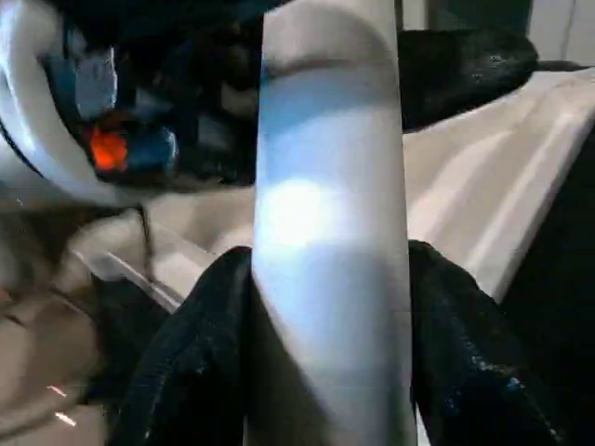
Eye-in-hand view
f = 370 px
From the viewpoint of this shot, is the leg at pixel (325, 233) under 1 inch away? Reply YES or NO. NO
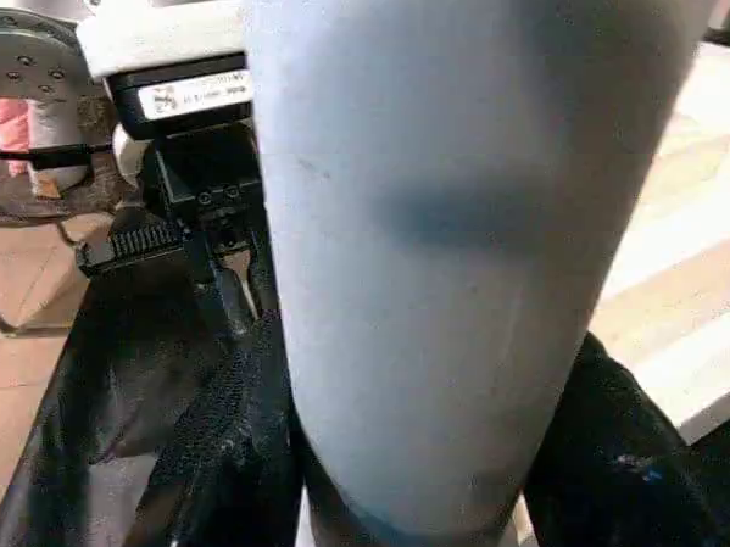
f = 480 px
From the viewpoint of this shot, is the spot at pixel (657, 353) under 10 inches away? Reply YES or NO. YES
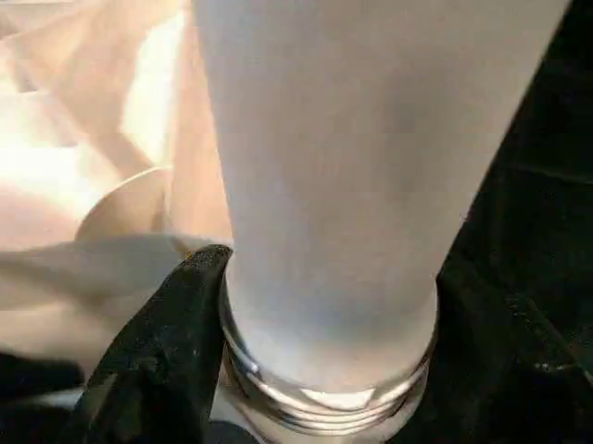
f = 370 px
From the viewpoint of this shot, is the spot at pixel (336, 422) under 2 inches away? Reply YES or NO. NO
